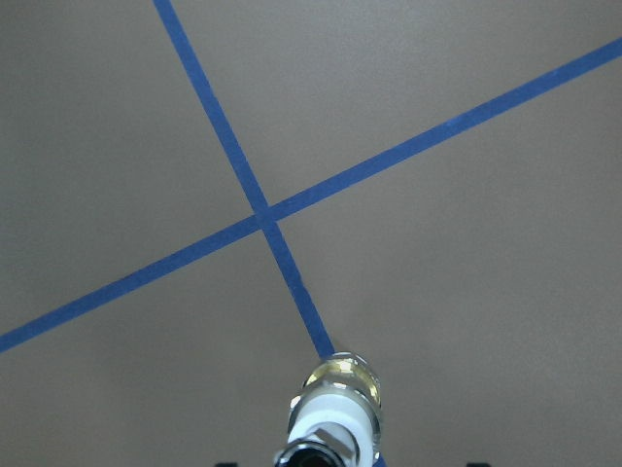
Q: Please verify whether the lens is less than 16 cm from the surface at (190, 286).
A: no
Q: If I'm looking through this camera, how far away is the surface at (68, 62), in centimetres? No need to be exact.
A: 29 cm
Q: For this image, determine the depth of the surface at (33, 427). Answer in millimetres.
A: 279 mm
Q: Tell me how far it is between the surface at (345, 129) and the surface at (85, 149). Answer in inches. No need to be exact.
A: 7 in
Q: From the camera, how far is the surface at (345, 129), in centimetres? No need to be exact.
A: 27 cm
